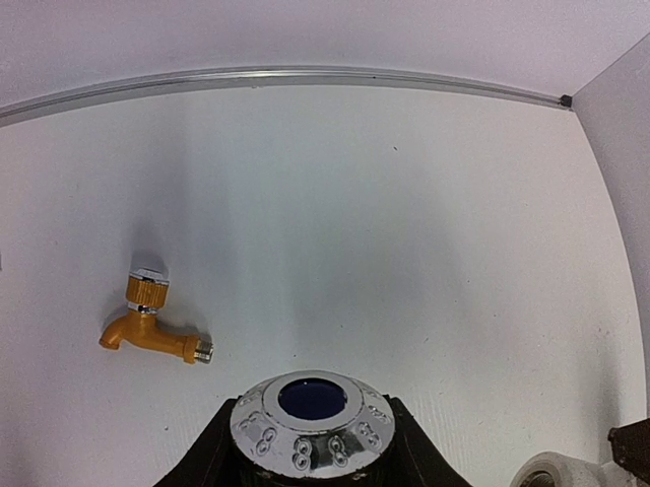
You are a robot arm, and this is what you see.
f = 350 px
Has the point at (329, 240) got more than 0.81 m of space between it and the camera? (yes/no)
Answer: no
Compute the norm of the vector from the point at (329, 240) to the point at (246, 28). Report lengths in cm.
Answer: 27.2 cm
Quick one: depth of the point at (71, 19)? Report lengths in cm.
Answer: 26.4 cm
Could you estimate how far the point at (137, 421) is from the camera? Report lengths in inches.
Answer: 10.5 in
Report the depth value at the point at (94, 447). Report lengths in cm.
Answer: 24.9 cm
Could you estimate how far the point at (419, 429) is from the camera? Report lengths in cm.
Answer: 7.2 cm
